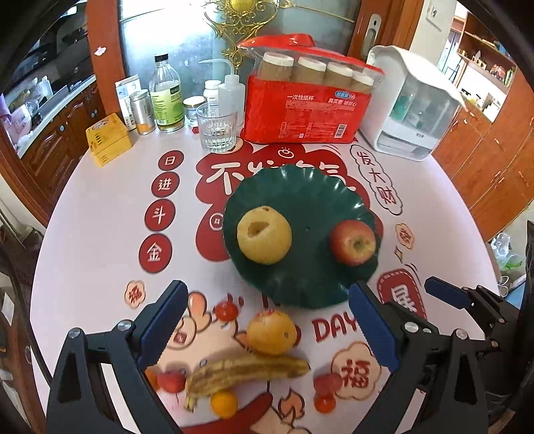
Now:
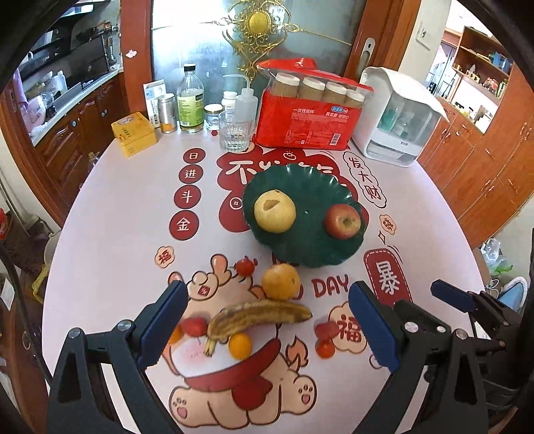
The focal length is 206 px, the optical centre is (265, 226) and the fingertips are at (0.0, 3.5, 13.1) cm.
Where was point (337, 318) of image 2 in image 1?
[341, 365]
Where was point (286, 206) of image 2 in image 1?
[278, 229]
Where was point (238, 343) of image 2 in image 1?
[220, 402]
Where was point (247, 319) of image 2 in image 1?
[229, 379]
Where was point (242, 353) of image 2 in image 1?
[226, 411]
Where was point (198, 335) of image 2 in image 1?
[175, 391]
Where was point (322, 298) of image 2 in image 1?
[325, 342]
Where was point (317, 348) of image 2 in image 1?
[315, 402]
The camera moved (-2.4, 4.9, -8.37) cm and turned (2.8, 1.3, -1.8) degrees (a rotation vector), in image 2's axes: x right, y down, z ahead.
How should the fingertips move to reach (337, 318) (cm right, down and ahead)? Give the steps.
Match in image 1: (341, 365)
Lens distortion: too large to triangulate
Estimated depth ≈ 28.9 cm
Right of the camera ≈ 11.3 cm
Down from the camera ≈ 14.7 cm
From the fingertips = (right, down, depth) - fingertips = (11.3, 14.7, 28.9) - (0.0, 3.5, 13.1) = (11.3, 11.2, 15.8) cm
Would closing now pinch that exact spot? no
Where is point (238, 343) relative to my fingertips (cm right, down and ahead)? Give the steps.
Match in image 1: (220, 402)
Lens distortion: too large to triangulate
Estimated depth ≈ 22.9 cm
Right of the camera ≈ -3.5 cm
Down from the camera ≈ 14.8 cm
From the fingertips = (right, down, depth) - fingertips = (-3.5, 14.8, 22.9) - (0.0, 3.5, 13.1) = (-3.5, 11.3, 9.8) cm
Would closing now pinch that exact spot? no
